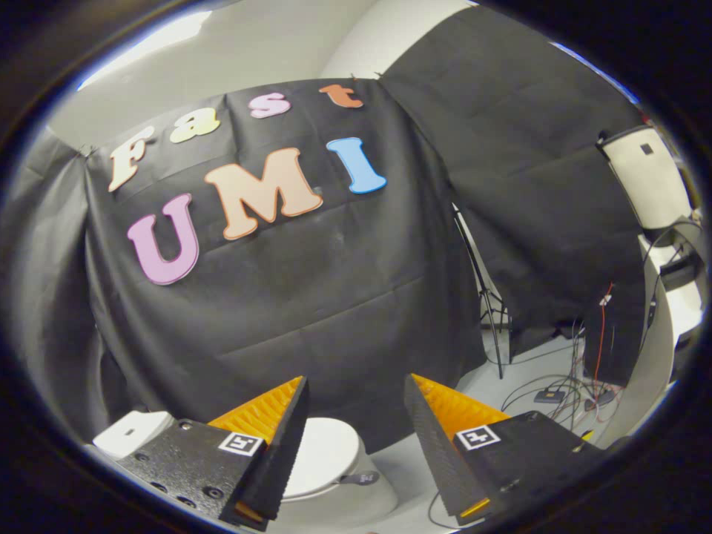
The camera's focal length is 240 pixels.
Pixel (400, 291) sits 79 centimetres from the camera.
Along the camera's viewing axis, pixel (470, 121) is 71 centimetres out.
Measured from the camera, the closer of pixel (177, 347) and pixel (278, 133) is pixel (177, 347).
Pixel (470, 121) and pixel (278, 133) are 77 centimetres apart.
